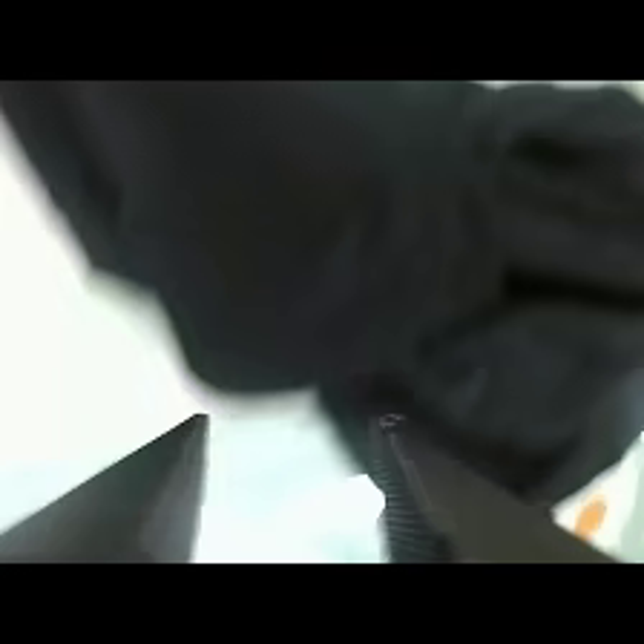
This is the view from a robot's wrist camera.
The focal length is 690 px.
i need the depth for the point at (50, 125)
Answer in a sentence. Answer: In camera coordinates, the point at (50, 125) has a depth of 0.256 m.
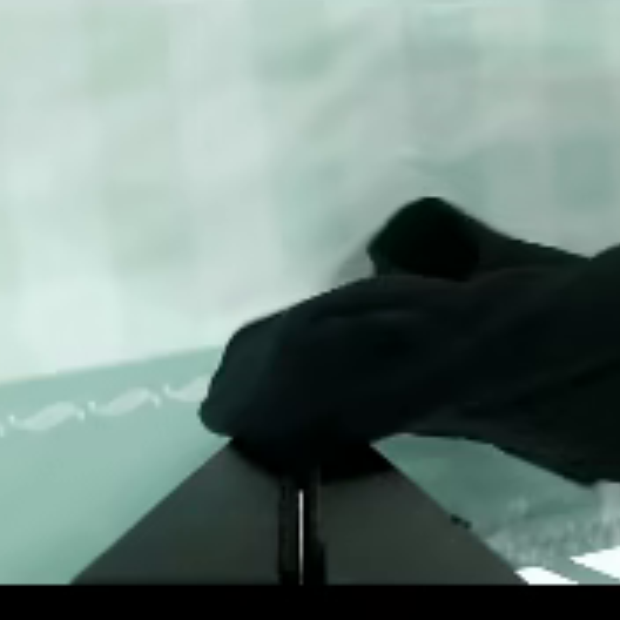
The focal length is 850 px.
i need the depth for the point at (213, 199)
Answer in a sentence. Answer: In camera coordinates, the point at (213, 199) has a depth of 0.396 m.
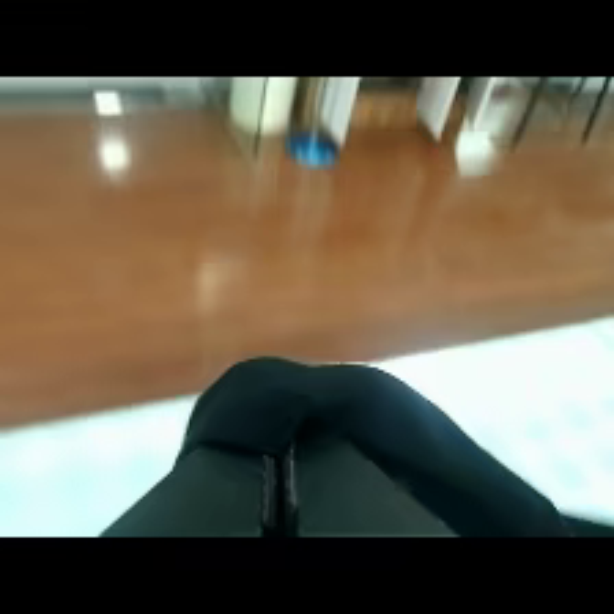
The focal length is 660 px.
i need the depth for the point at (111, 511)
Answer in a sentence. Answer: In camera coordinates, the point at (111, 511) has a depth of 0.723 m.
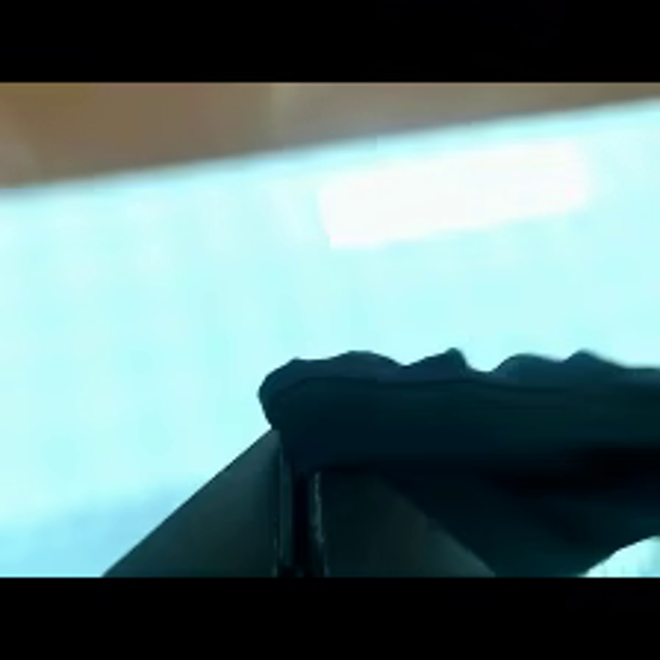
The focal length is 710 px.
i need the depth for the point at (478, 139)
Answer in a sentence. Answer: In camera coordinates, the point at (478, 139) has a depth of 0.868 m.
